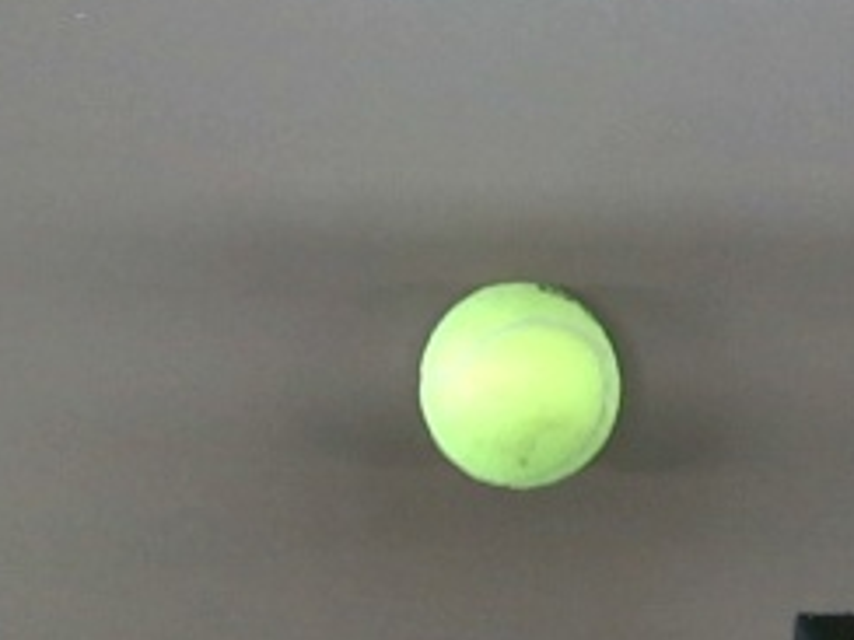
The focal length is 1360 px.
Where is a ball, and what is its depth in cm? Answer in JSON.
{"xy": [516, 382], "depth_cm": 42.6}
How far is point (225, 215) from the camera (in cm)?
47.9
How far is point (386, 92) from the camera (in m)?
0.470
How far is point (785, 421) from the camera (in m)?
0.473
